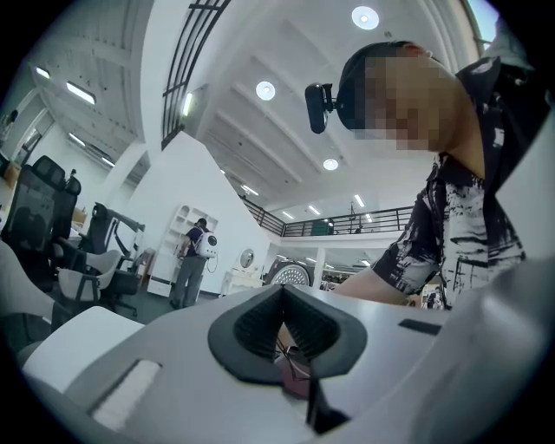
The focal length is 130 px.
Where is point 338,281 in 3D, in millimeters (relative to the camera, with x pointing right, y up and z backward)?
(2038, -2125, -4142)

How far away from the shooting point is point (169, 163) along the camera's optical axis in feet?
8.359

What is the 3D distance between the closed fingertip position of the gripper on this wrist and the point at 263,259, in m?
4.329

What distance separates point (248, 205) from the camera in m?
6.073

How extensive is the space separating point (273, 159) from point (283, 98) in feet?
9.581

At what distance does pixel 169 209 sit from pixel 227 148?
5.195 metres

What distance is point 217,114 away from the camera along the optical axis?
14.563 feet

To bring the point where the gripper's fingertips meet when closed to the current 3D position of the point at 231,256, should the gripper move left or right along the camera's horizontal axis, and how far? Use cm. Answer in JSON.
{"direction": "left", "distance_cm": 137.6}

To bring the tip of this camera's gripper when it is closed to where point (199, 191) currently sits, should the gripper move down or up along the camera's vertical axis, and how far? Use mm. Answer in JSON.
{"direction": "up", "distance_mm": 824}

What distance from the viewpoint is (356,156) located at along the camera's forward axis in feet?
16.199

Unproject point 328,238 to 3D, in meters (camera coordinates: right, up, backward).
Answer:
(1.787, -0.643, -4.719)

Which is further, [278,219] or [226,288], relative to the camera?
[278,219]

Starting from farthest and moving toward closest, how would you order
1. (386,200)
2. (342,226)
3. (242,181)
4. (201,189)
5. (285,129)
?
(242,181) → (342,226) → (285,129) → (386,200) → (201,189)

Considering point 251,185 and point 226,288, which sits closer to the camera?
point 226,288

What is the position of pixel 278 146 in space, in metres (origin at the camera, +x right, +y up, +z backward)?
(-0.077, 3.606, -5.814)

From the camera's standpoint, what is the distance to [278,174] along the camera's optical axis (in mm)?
7415

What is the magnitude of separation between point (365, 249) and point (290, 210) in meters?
6.345

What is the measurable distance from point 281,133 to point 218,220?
4.619 meters

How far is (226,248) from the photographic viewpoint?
3390 millimetres

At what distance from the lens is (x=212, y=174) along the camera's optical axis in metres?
3.341

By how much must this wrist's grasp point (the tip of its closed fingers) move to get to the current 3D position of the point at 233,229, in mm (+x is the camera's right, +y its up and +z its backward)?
(-1338, -189, -3503)

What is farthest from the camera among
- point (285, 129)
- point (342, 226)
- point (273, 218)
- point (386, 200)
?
point (273, 218)

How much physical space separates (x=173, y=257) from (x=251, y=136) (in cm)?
579.1

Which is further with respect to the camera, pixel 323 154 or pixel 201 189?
pixel 323 154

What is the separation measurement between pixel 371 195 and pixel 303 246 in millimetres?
4436

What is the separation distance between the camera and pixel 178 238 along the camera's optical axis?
2486 millimetres

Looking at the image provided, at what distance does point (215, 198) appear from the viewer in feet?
10.925
